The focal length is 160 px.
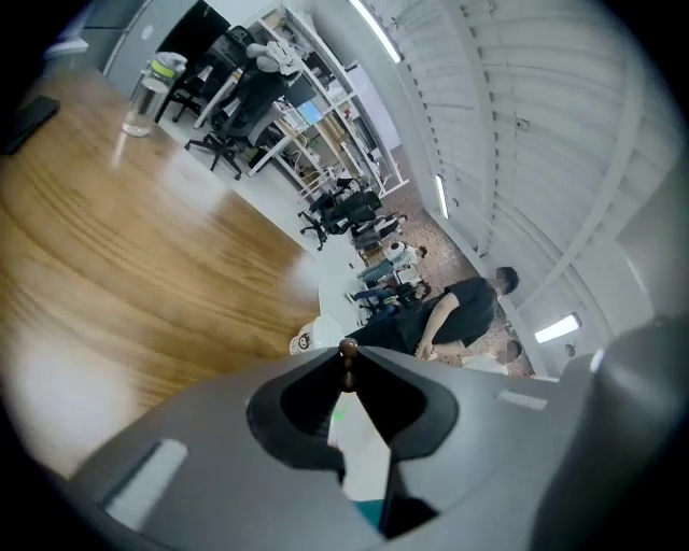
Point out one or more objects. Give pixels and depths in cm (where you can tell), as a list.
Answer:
- container (310,339)
- spoon (349,351): 9.7 cm

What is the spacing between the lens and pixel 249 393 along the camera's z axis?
49 mm

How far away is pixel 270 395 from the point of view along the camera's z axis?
50 mm

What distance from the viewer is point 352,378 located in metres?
0.096

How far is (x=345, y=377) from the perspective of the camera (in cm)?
9.7

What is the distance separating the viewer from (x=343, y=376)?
9.7cm

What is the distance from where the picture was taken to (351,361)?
0.316 feet

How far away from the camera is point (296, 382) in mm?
61
